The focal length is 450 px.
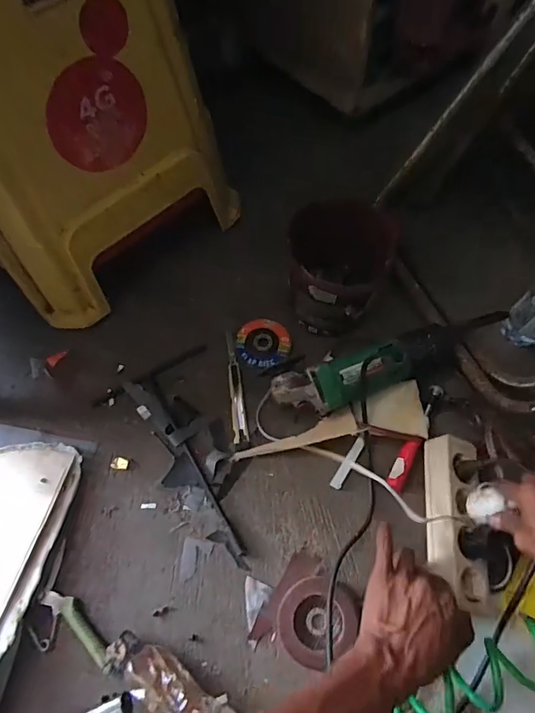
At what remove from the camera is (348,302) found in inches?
24.23

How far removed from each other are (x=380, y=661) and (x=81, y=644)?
345 mm

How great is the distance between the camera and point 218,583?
0.545 m

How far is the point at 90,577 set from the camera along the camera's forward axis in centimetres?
54.6

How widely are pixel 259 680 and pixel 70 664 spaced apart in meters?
0.214

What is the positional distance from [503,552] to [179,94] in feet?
2.230

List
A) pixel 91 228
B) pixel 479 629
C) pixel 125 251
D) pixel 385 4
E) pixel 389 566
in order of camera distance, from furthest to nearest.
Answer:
1. pixel 385 4
2. pixel 125 251
3. pixel 91 228
4. pixel 479 629
5. pixel 389 566

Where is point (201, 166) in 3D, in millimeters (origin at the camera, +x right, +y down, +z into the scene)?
(-94, -272, 656)

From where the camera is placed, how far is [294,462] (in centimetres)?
60.5

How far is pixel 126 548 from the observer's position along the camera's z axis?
56.3 centimetres

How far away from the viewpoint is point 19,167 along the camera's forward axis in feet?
1.661

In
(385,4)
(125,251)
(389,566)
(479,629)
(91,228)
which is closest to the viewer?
(389,566)

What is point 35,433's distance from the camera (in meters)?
0.642

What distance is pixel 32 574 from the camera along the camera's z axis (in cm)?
51.6

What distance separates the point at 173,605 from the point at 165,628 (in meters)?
0.024

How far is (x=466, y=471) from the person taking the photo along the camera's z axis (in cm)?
54.6

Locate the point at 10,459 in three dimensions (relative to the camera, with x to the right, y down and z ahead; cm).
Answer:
(-33.1, 13.4, 59.0)

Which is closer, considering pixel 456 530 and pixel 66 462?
pixel 456 530

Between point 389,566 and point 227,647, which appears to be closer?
point 389,566

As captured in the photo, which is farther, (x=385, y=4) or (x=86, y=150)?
(x=385, y=4)

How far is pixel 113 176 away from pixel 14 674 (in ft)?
1.903

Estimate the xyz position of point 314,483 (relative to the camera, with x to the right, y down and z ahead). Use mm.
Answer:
(63, 169, 596)

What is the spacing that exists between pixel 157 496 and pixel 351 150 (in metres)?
0.736
